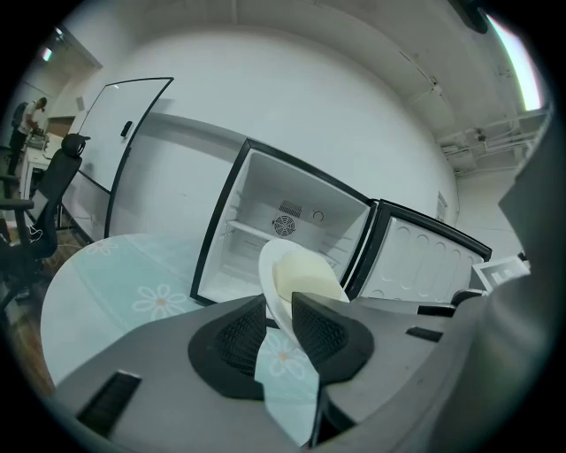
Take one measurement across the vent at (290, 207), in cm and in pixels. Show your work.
Physical span ≈ 8.8 cm
Endpoints: (280, 204), (301, 212)
Apparent span = √((301 − 280)² + (212 − 204)²) = 22 px
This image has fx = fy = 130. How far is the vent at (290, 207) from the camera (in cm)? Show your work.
Depth = focal length × physical span ÷ apparent span = 130 × 8.8 ÷ 22 = 52.0 cm
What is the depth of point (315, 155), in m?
0.800
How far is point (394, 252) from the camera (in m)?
0.281
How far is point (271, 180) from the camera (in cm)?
44.5
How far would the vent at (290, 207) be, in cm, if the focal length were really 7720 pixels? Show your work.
Depth = focal length × physical span ÷ apparent span = 7720 × 8.8 ÷ 22 = 3088.0 cm
